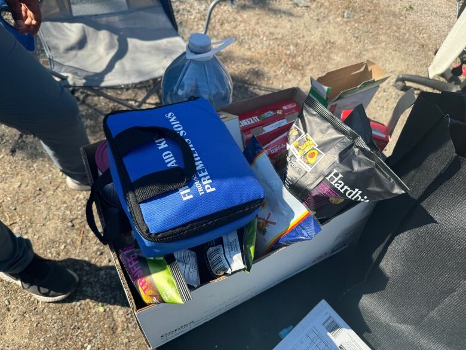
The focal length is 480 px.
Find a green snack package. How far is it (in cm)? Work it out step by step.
Position in the image: (155, 276)
Endpoints: (119, 250), (189, 300)
Span in the image = sqrt((189 - 119)^2 + (300 - 250)^2) = 86 px
True span: about 12.0 cm
Depth = focal length * true span / span in the image = 480 * 12.0 / 86 = 67.0 cm
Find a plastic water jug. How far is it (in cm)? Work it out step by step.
Position in the image: (198, 73)
Endpoints: (165, 104), (233, 38)
Span in the image = sqrt((233 - 165)^2 + (104 - 38)^2) = 95 px
True span: about 20.1 cm
Depth = focal length * true span / span in the image = 480 * 20.1 / 95 = 101.6 cm
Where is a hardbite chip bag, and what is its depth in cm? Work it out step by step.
Position in the image: (334, 164)
Endpoints: (291, 128), (380, 199)
Span in the image = sqrt((380 - 291)^2 + (199 - 128)^2) = 114 px
True span: about 17.1 cm
Depth = focal length * true span / span in the image = 480 * 17.1 / 114 = 72.0 cm
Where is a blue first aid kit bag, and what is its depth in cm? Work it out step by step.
Position in the image: (175, 177)
Endpoints: (109, 147), (257, 213)
Span in the image = sqrt((257 - 109)^2 + (213 - 147)^2) = 162 px
True span: about 22.7 cm
Depth = focal length * true span / span in the image = 480 * 22.7 / 162 = 67.3 cm
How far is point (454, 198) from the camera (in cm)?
68.1
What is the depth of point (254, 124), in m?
0.892
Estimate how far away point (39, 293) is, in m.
0.895
